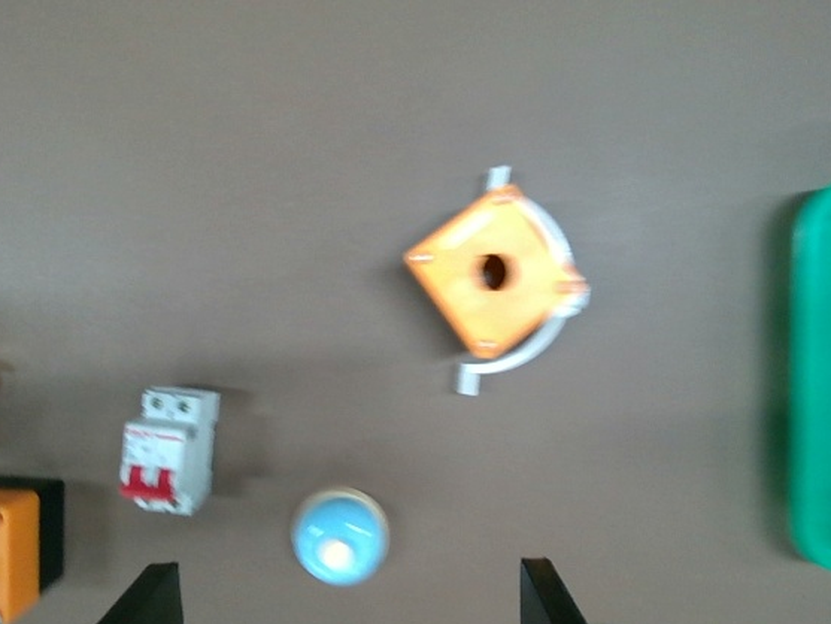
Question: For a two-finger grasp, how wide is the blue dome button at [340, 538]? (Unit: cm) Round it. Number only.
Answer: 7

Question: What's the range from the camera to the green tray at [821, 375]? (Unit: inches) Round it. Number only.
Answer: 16

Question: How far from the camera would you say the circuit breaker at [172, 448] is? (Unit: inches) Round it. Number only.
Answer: 14

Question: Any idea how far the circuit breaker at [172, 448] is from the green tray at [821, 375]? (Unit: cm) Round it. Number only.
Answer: 44

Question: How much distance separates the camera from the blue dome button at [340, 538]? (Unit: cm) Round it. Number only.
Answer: 38

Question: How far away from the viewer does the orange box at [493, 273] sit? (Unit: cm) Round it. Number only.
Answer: 34

